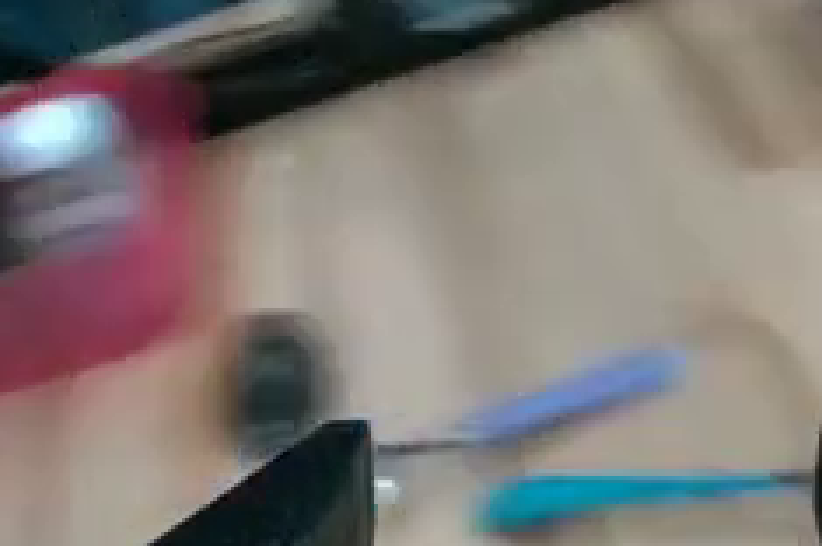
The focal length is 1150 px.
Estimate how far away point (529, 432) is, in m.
0.44
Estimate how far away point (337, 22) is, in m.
0.68
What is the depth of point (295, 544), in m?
0.08
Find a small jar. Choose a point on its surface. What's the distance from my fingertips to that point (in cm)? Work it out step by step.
Where the fingertips would meet: at (622, 482), depth: about 10.9 cm
Small jar: at (54, 152), depth: about 50.3 cm
Forward = object depth - fingertip depth = 50.3 - 10.9 = 39.4 cm
Right of the fingertips: about -21.2 cm
Down from the fingertips: about -7.8 cm
Distance = sqrt(forward^2 + right^2 + down^2) = sqrt(39.4^2 + (-21.2)^2 + (-7.8)^2) = 45.4 cm
